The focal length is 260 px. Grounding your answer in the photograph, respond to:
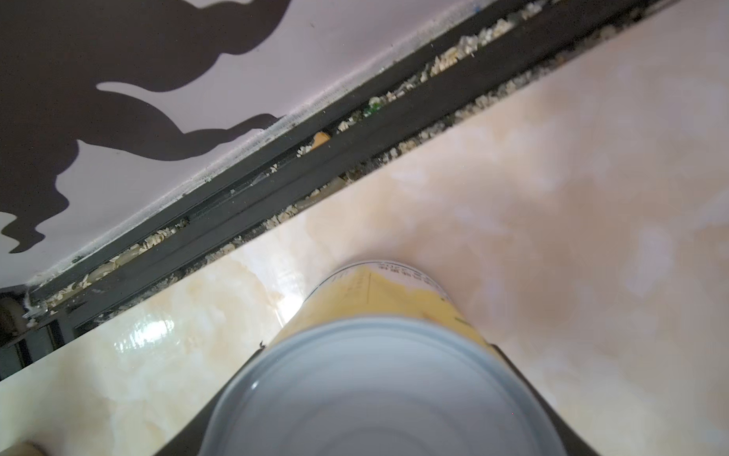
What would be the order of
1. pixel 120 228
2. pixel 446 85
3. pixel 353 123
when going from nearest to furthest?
pixel 446 85 < pixel 353 123 < pixel 120 228

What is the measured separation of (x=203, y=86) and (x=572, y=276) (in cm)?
18.3

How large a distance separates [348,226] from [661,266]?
12.3cm

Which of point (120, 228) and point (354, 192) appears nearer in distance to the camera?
point (354, 192)

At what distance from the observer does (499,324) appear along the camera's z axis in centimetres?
11.0

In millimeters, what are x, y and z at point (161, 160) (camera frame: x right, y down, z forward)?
(-123, -39, 161)

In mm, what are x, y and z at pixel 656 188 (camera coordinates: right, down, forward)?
(112, -14, 98)

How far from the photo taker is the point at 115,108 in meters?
0.118

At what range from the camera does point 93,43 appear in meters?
0.092

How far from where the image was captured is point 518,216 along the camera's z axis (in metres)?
0.107

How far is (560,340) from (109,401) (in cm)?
22.3

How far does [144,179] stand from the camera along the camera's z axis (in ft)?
0.555

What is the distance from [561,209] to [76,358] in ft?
0.831

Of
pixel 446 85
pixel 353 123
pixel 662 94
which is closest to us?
pixel 662 94

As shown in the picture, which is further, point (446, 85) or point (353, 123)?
point (353, 123)

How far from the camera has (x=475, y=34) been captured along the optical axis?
0.502ft

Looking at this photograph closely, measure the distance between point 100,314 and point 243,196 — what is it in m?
0.110

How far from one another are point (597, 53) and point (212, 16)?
15.3cm

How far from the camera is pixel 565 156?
0.103m

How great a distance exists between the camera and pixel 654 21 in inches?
3.78

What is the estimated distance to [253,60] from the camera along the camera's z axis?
12.7cm

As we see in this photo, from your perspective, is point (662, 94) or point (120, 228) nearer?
point (662, 94)

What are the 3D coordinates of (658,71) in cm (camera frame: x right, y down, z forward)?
(11.4, -5.6, 9.6)
